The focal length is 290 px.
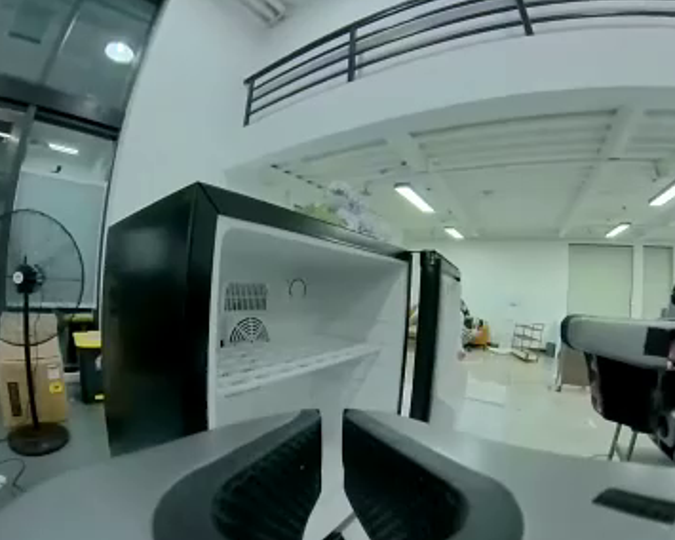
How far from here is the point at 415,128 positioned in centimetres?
204.8

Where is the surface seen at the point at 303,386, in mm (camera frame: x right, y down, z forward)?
(-73, 255, 596)

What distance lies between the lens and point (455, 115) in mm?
1827

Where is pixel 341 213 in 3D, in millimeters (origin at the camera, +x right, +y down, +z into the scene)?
(7, -96, 483)

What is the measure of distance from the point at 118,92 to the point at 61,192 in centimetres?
124.0

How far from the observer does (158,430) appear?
0.215 meters

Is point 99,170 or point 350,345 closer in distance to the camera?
point 350,345

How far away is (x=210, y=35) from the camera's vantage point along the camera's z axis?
2.725 m

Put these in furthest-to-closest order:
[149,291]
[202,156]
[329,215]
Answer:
[202,156], [329,215], [149,291]

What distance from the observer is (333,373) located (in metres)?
0.581

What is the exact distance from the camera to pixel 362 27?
232.1cm

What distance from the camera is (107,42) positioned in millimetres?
2061

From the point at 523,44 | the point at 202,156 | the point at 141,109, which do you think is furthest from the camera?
the point at 202,156

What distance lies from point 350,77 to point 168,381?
2.842 meters

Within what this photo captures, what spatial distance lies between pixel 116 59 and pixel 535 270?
7599mm

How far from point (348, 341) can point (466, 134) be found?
2.625m

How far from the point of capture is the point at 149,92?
233.7 cm

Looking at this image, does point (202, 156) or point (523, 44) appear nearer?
point (523, 44)

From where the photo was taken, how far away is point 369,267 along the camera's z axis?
486 millimetres

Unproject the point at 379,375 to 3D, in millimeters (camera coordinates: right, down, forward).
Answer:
(80, 200, 523)

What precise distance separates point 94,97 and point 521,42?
377.6 cm

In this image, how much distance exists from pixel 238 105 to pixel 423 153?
233.0 centimetres

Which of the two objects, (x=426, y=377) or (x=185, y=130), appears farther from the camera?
(x=185, y=130)
